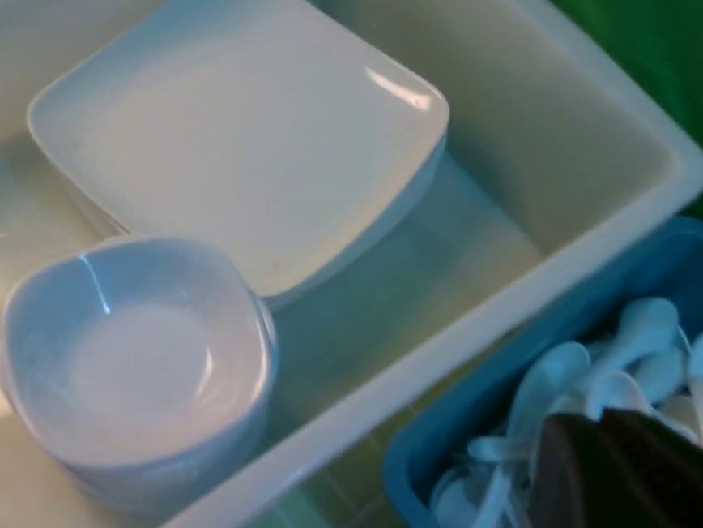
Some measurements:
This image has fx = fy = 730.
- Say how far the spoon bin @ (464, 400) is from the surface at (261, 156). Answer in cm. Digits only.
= 24.1
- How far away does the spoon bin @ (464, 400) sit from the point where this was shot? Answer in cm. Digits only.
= 39.7
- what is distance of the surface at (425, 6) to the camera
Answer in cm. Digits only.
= 56.4
